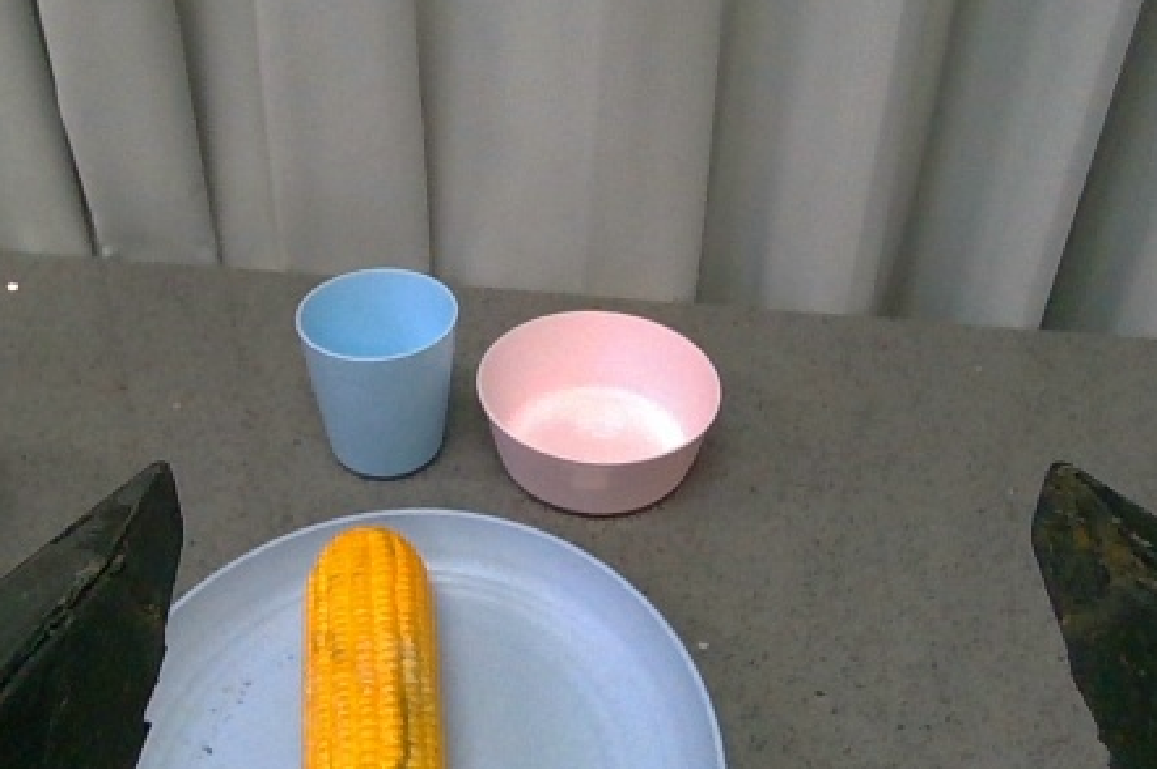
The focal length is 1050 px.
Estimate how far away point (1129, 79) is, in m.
0.591
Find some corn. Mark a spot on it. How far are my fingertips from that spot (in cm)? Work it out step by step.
Where the fingertips would meet: pixel (583, 490), depth ≈ 10.0 cm
Corn: pixel (370, 636), depth ≈ 37.0 cm
Forward = object depth - fingertip depth = 37.0 - 10.0 = 27.0 cm
Right of the fingertips ≈ -5.4 cm
Down from the fingertips ≈ 11.3 cm
Straight-line distance = √(forward² + right² + down²) = √(27.0² + (-5.4)² + 11.3²) = 29.8 cm
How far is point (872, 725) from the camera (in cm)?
40.0
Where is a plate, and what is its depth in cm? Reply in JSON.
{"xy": [585, 733], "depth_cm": 38.9}
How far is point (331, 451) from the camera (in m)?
0.537
